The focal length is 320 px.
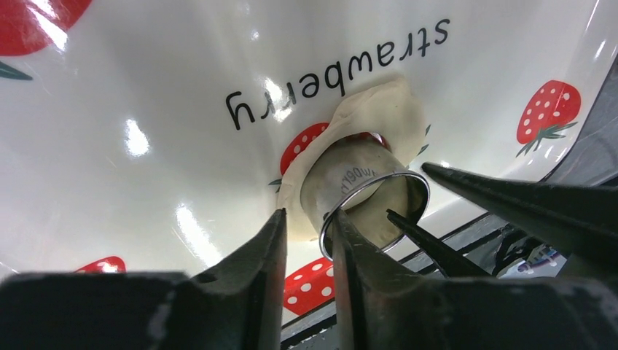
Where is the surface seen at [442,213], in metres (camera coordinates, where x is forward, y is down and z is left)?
(0.247, 0.029, -0.100)

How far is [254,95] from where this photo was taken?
0.126 m

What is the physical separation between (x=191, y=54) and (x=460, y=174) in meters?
0.121

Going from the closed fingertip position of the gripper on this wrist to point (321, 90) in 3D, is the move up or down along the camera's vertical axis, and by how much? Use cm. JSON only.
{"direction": "up", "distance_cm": 5.6}

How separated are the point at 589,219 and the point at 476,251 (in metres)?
0.251

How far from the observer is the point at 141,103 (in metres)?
0.110

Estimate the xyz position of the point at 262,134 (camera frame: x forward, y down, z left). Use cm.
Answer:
(13.8, -1.8, 2.3)

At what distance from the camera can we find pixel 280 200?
165mm

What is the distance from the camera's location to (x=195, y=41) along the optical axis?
0.348 feet

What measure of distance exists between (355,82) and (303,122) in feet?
0.097

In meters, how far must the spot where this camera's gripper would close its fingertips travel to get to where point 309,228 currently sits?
0.035

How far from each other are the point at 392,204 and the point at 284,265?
0.251 feet

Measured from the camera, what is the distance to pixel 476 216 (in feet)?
0.891

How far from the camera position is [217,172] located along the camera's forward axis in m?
0.140

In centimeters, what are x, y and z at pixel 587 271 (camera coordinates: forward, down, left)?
(12.9, 3.9, -11.2)

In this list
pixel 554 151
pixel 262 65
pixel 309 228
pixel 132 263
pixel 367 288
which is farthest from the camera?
pixel 554 151

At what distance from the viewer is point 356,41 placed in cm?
13.0

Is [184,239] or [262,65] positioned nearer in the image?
[262,65]

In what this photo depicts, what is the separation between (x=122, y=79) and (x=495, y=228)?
34.1cm

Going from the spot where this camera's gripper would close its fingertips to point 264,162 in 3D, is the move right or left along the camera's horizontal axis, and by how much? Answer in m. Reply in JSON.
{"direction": "left", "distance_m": 0.021}

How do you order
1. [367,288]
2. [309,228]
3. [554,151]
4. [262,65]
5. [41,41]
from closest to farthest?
[367,288]
[41,41]
[262,65]
[309,228]
[554,151]

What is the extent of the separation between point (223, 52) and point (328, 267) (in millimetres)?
164

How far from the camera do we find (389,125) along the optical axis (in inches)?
6.26

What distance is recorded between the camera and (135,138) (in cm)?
11.7

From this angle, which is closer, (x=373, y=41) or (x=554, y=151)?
(x=373, y=41)

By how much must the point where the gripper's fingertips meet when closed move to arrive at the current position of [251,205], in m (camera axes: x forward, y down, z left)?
(0.011, -0.004, 0.030)
